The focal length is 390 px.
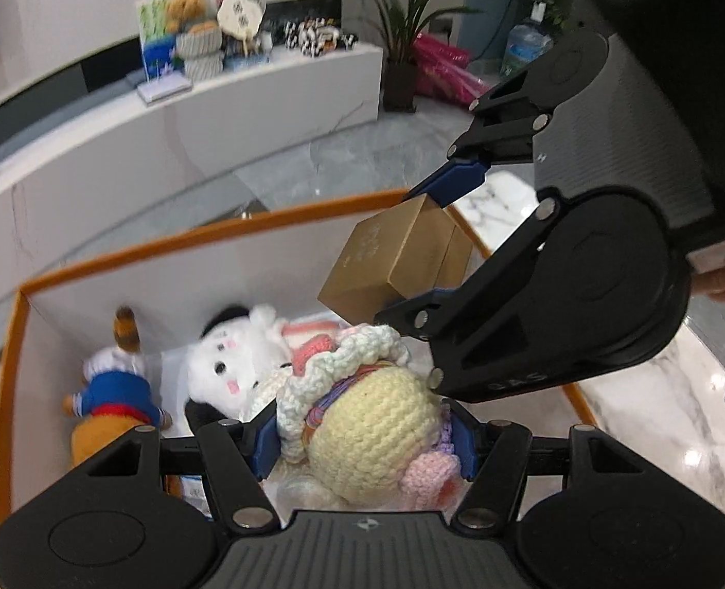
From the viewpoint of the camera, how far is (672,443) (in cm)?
23.0

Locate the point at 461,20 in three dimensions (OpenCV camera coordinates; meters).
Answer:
(0.501, -1.424, 1.566)

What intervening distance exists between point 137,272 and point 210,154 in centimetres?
99.6

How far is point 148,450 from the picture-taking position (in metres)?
0.075

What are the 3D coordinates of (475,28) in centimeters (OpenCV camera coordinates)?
(60.2, -145.2, 164.4)

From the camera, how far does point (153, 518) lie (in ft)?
0.168

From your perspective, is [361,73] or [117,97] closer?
[117,97]

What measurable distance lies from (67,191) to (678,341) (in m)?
1.302

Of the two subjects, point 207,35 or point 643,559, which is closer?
point 643,559

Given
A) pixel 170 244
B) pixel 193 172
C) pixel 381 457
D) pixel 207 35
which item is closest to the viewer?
pixel 381 457

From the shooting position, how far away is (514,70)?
5.766 ft

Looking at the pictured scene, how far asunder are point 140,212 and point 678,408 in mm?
1291

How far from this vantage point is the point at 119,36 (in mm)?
797

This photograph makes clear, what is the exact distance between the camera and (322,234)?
25.3cm

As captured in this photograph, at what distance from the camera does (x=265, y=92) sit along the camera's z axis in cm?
104.4

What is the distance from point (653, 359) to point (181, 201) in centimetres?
117.6

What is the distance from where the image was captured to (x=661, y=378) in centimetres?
27.1

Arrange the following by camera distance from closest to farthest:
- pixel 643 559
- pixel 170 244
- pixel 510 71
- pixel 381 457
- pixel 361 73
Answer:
pixel 643 559 < pixel 381 457 < pixel 170 244 < pixel 361 73 < pixel 510 71

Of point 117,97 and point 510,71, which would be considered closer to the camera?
point 117,97

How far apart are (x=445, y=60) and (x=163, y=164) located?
114.7 cm

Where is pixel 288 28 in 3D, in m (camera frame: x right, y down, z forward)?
(-0.265, -0.964, 1.122)

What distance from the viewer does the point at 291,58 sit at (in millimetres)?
1073

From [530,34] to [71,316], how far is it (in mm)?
2259
